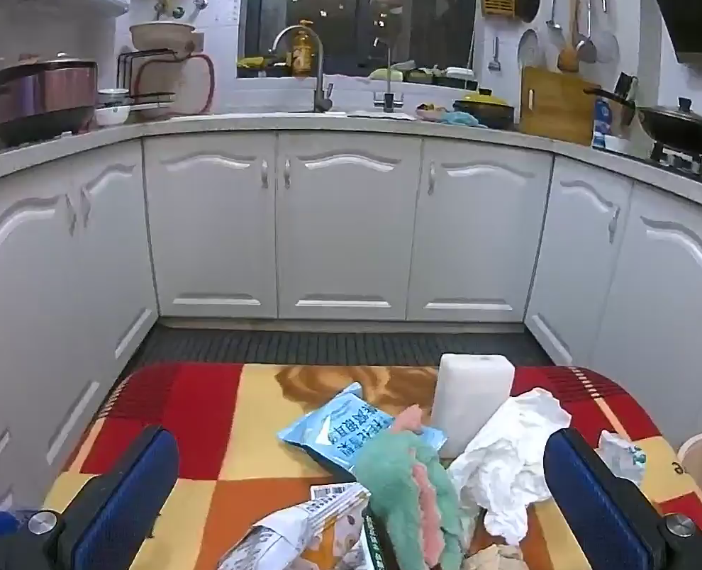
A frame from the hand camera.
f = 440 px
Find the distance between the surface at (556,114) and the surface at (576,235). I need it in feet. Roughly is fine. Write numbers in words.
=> two feet
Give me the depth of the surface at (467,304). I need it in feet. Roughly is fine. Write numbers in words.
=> five feet
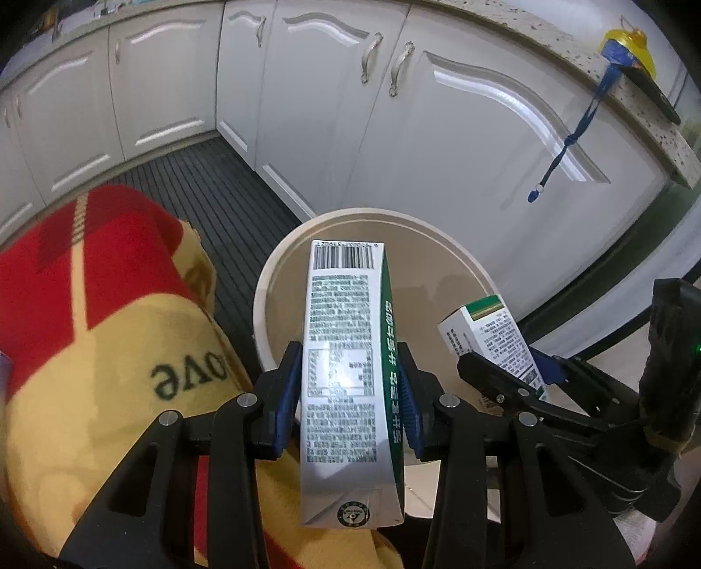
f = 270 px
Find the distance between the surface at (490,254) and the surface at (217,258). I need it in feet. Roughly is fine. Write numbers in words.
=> two feet
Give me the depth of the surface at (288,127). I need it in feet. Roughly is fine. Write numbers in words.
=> two feet
